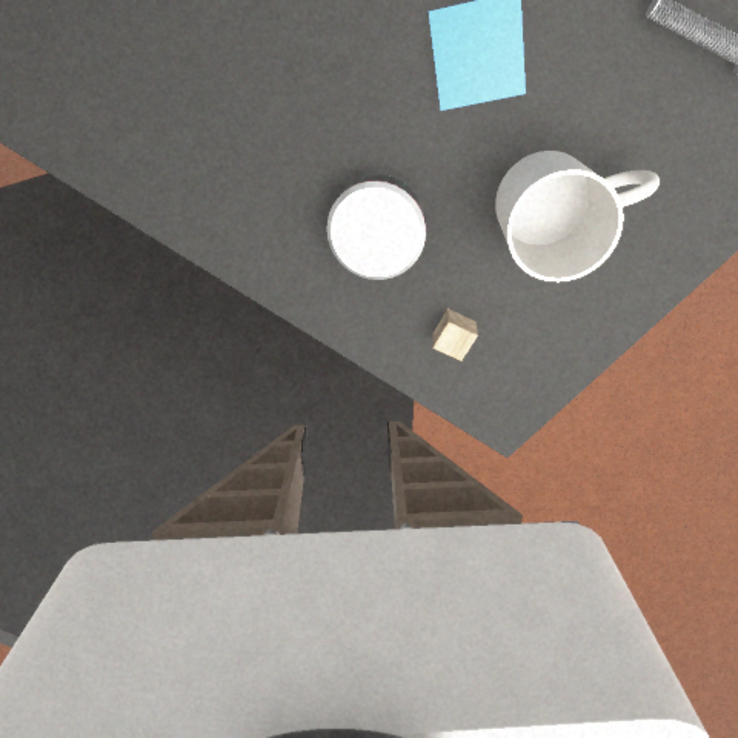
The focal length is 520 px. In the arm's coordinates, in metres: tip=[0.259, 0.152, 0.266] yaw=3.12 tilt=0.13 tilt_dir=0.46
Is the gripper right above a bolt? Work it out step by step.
Bolt: pixel (717, 39)
Going straight down, the gripper lands at: (395, 223)
Error right in the image ≈ 0.228 m
Error up in the image ≈ 0.128 m
Image right, in the arm's axes = (cos(yaw), sin(yaw)) = (cos(3.12), sin(3.12)) = (-1.000, 0.022)
Image up, in the arm's axes = (-sin(yaw), cos(yaw)) = (-0.022, -1.000)
Move = error right · image right + error up · image up = 0.228 · (-1.000, 0.022) + 0.128 · (-0.022, -1.000) = (-0.231, -0.123) m
Goal = tip + move = (0.259, 0.152) + (-0.231, -0.123) = (0.028, 0.029) m
Length of the move = √((-0.231)² + (-0.123)²) = 0.262 m
Lined up (within 0.02 m)? 0.262 ≥ 0.02, so no
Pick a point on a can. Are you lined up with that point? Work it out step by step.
Can: pixel (377, 228)
Going straight down, the gripper lands at: (395, 223)
Error right in the image ≈ -0.015 m
Error up in the image ≈ -0.004 m
Image right, in the arm's axes = (cos(yaw), sin(yaw)) = (cos(3.12), sin(3.12)) = (-1.000, 0.022)
Image up, in the arm's axes = (-sin(yaw), cos(yaw)) = (-0.022, -1.000)
Move = error right · image right + error up · image up = -0.015 · (-1.000, 0.022) + (-0.004) · (-0.022, -1.000) = (0.015, 0.004) m
Goal = tip + move = (0.259, 0.152) + (0.015, 0.004) = (0.274, 0.156) m
Length of the move = √(0.015² + 0.004²) = 0.016 m
Lined up (within 0.02 m)? 0.016 < 0.02, so yes
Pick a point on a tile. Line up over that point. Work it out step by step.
Tile: pixel (478, 51)
Going straight down, the gripper lands at: (395, 223)
Error right in the image ≈ 0.062 m
Error up in the image ≈ 0.122 m
Image right, in the arm's axes = (cos(yaw), sin(yaw)) = (cos(3.12), sin(3.12)) = (-1.000, 0.022)
Image up, in the arm's axes = (-sin(yaw), cos(yaw)) = (-0.022, -1.000)
Move = error right · image right + error up · image up = 0.062 · (-1.000, 0.022) + 0.122 · (-0.022, -1.000) = (-0.065, -0.121) m
Goal = tip + move = (0.259, 0.152) + (-0.065, -0.121) = (0.194, 0.031) m
Length of the move = √((-0.065)² + (-0.121)²) = 0.137 m
Already lined up (within 0.02 m)? 0.137 ≥ 0.02, so no
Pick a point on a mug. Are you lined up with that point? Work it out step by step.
Mug: pixel (565, 214)
Going straight down, the gripper lands at: (395, 223)
Error right in the image ≈ 0.146 m
Error up in the image ≈ 0.000 m
Image right, in the arm's axes = (cos(yaw), sin(yaw)) = (cos(3.12), sin(3.12)) = (-1.000, 0.022)
Image up, in the arm's axes = (-sin(yaw), cos(yaw)) = (-0.022, -1.000)
Move = error right · image right + error up · image up = 0.146 · (-1.000, 0.022) + 0.000 · (-0.022, -1.000) = (-0.146, 0.003) m
Goal = tip + move = (0.259, 0.152) + (-0.146, 0.003) = (0.113, 0.155) m
Length of the move = √((-0.146)² + 0.003²) = 0.146 m
Lined up (within 0.02 m)? 0.146 ≥ 0.02, so no
